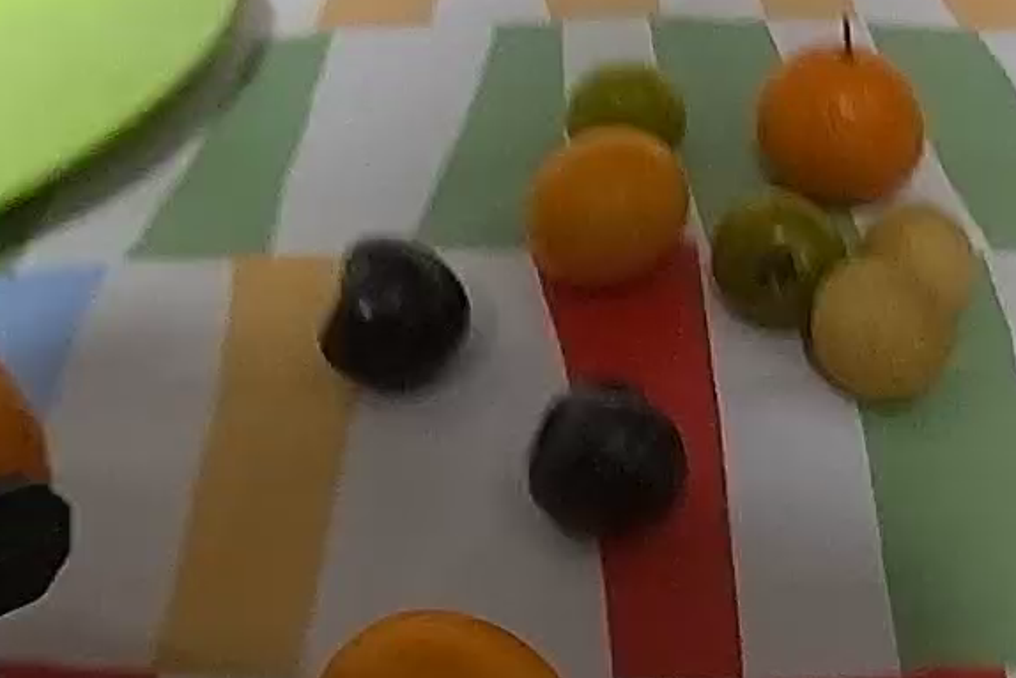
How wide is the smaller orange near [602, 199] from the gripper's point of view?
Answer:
0.033 m
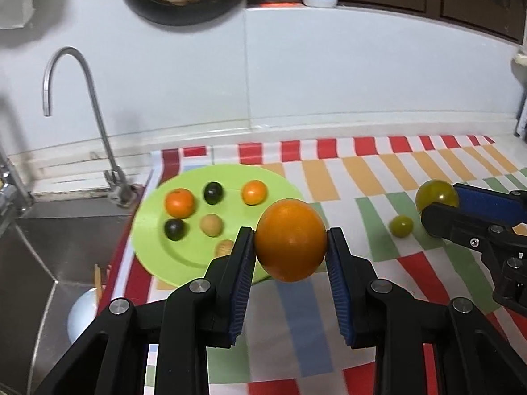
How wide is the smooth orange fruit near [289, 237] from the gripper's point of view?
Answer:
0.031 m
